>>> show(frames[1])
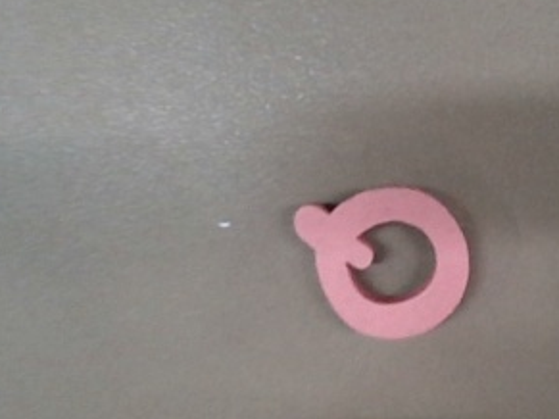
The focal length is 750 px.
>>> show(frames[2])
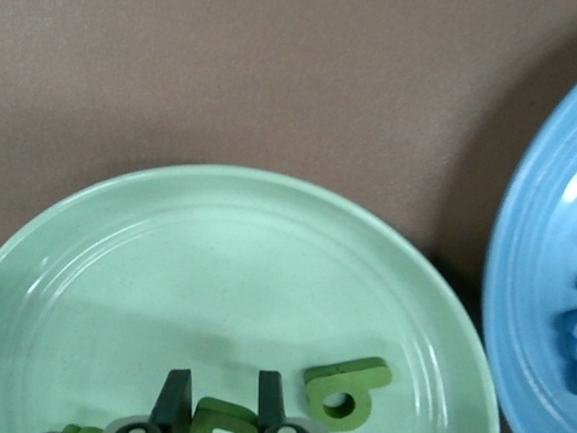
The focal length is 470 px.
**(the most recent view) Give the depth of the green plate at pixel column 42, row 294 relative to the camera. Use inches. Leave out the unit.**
6.6

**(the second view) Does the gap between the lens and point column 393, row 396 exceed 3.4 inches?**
Yes

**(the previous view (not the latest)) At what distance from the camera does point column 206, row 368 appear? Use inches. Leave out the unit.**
6.9

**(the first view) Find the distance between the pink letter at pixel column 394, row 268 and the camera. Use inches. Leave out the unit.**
6.4

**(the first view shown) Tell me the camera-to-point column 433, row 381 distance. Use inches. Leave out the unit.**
6.5

